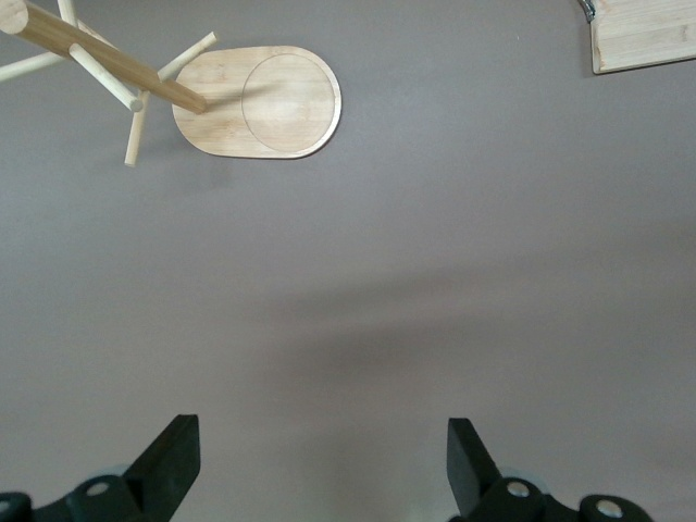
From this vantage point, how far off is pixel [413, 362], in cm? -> 59.6 cm
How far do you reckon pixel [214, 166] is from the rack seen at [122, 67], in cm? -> 20.3 cm
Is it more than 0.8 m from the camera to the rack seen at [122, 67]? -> no
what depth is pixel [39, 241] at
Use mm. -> 593 mm
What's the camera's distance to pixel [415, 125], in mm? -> 536 mm
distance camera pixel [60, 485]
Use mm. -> 667 mm
